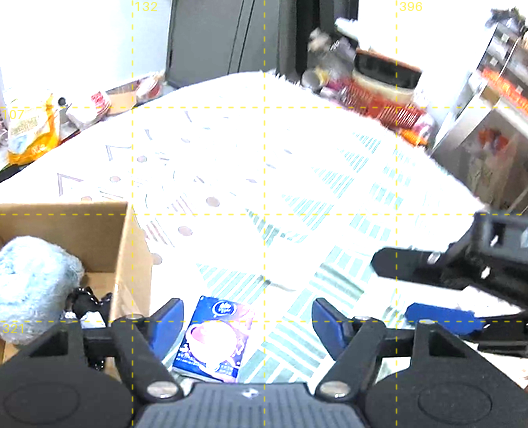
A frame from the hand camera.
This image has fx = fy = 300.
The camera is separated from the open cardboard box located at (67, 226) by 0.19 m.
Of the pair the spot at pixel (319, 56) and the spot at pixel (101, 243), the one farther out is the spot at pixel (319, 56).
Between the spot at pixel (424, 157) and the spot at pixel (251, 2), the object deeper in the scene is the spot at pixel (251, 2).
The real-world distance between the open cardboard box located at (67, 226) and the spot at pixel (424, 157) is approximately 0.62 m.
